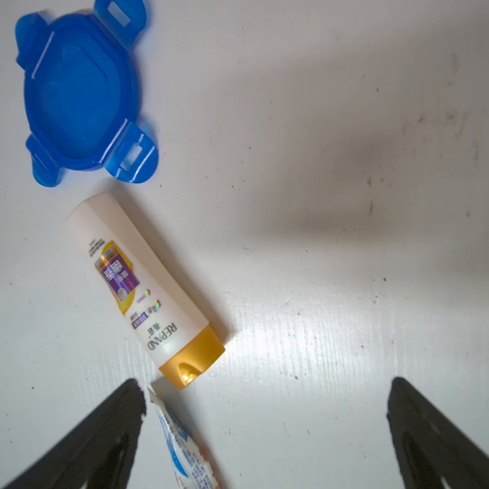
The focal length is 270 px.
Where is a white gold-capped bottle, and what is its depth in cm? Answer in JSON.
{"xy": [142, 288], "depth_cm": 16.3}
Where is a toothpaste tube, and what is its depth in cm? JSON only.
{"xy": [185, 449], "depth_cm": 18.6}
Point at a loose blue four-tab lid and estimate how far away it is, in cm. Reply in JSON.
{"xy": [78, 91], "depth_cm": 17.3}
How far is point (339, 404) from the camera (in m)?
0.164
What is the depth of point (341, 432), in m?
0.165
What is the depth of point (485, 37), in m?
0.126
